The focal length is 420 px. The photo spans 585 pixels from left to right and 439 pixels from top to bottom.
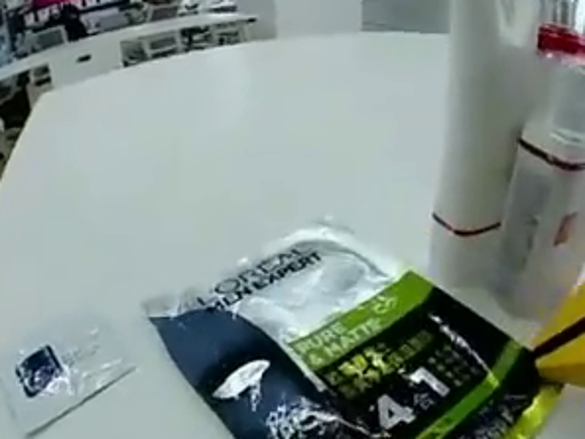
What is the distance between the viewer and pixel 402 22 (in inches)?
121.35

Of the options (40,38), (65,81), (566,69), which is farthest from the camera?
(40,38)

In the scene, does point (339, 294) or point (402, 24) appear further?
point (402, 24)

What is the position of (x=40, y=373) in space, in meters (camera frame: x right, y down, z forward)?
(-0.116, 0.067, 0.155)

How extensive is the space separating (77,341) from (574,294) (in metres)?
0.217

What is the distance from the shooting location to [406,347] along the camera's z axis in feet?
0.518

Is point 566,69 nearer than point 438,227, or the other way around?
point 566,69

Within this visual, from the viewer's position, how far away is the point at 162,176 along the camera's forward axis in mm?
316

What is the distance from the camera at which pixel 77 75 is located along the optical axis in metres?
1.854

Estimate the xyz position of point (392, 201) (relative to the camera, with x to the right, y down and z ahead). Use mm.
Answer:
(65, -12, 264)

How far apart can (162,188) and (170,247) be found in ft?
0.263

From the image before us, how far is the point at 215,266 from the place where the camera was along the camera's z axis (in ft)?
0.704

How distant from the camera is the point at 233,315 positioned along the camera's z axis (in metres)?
0.181

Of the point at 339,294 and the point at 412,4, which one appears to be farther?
the point at 412,4

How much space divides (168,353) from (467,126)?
0.516 feet

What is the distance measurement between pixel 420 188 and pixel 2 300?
0.913 ft

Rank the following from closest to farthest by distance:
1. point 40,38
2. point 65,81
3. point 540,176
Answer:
point 540,176 → point 65,81 → point 40,38

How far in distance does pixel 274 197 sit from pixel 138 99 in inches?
14.87

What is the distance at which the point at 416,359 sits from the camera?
6.01 inches

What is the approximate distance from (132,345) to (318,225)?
0.124 metres

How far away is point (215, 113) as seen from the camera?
1.474 feet

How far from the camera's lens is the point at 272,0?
240.1 cm

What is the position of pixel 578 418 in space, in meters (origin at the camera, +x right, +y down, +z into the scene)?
(0.113, 0.072, 0.120)
